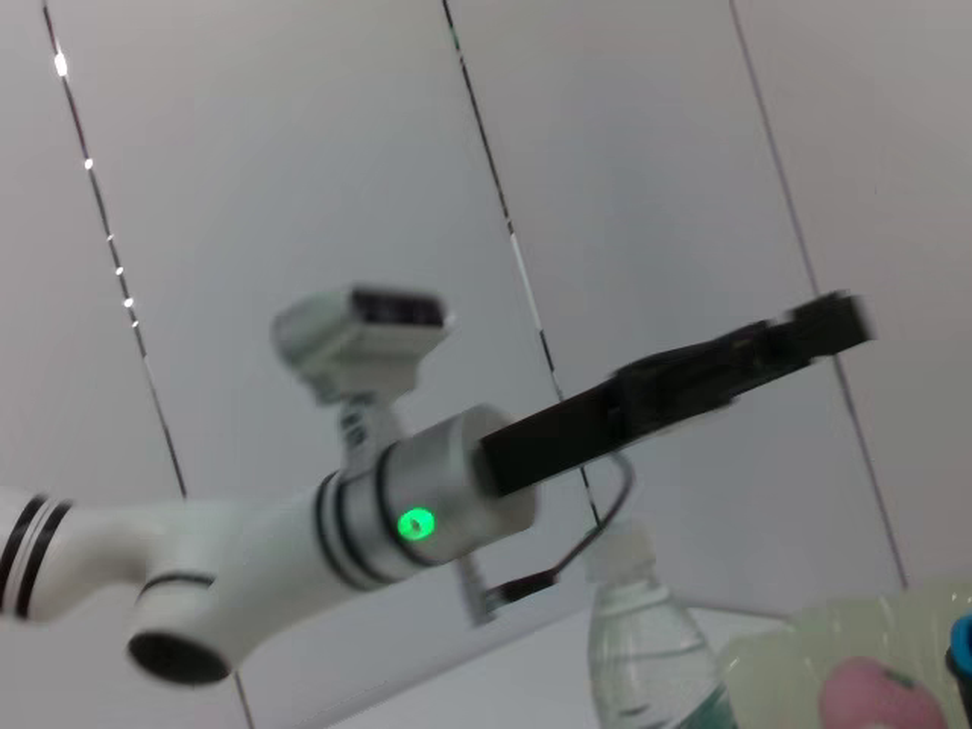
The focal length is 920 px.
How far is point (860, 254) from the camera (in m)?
0.63
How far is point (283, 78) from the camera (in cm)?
96.2
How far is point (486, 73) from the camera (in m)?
1.01
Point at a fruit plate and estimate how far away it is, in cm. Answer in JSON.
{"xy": [778, 669], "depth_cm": 58.5}
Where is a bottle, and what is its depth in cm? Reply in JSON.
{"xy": [649, 653], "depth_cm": 41.3}
